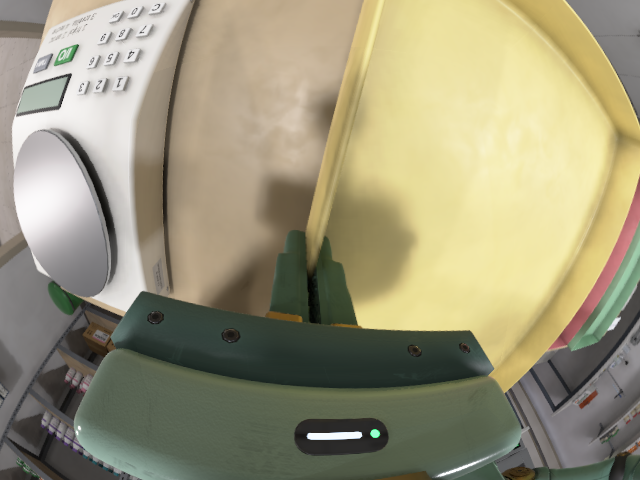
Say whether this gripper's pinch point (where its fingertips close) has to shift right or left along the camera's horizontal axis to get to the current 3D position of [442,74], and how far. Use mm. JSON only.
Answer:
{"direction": "right", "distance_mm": 82}

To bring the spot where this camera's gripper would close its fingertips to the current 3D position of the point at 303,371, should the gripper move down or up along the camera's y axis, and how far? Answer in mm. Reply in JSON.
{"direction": "down", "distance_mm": 26}

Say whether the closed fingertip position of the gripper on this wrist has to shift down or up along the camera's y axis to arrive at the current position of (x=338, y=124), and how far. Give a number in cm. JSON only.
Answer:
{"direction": "up", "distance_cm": 5.4}

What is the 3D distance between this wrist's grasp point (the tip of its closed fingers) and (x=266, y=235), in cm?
10.3

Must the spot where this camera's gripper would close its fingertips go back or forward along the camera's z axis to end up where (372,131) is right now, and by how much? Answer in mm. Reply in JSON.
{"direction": "back", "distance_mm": 24}

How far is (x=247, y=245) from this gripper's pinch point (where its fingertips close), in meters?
0.117

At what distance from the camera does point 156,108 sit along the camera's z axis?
15.4 centimetres

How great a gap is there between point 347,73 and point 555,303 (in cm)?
36.0

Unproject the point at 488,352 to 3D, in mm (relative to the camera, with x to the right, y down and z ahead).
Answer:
(229, 153, 258)

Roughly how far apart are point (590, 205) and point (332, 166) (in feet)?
1.053

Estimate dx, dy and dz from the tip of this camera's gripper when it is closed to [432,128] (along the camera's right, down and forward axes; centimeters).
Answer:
(7.7, -7.1, -2.4)

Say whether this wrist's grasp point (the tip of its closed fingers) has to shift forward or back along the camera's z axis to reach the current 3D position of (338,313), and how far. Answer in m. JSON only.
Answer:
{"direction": "back", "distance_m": 0.063}

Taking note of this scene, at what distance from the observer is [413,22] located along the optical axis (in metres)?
0.097

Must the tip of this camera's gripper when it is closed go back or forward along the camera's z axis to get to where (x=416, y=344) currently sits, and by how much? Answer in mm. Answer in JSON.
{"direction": "back", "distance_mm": 87}

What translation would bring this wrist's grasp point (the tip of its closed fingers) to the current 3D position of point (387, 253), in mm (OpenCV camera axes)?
(56, 5, 15)

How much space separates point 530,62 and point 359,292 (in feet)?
0.750

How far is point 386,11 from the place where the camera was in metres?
0.094

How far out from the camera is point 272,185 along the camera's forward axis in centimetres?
22.1

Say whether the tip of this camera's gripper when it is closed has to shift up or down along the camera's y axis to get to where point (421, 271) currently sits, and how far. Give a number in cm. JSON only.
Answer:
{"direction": "down", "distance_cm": 2.0}

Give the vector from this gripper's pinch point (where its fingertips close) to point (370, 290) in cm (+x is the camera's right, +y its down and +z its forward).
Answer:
(4.7, 3.4, 2.9)
